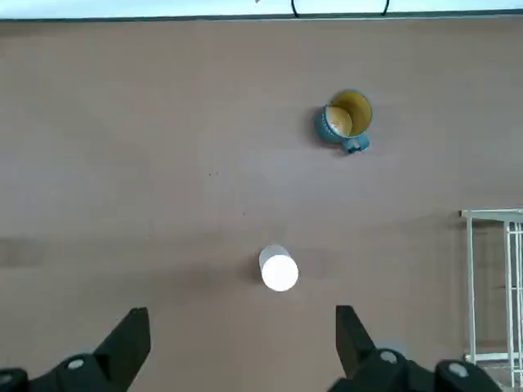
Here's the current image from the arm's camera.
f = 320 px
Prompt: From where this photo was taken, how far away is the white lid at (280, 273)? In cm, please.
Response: Its depth is about 49.1 centimetres.

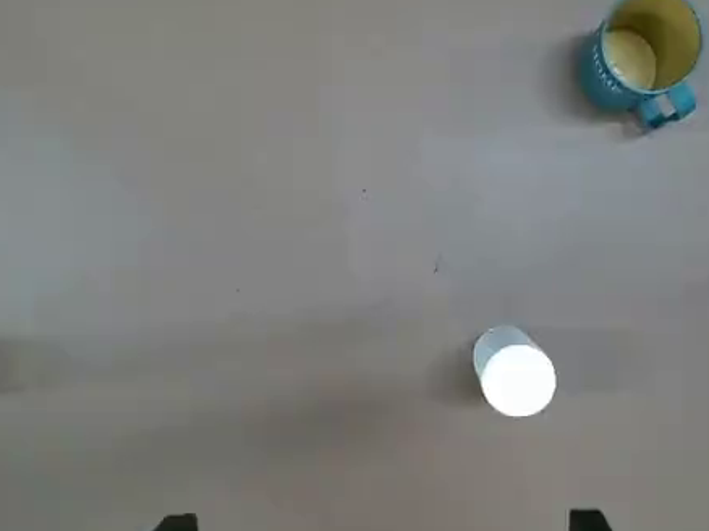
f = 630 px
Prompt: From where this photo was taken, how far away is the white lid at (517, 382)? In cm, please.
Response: Its depth is about 48.2 centimetres.

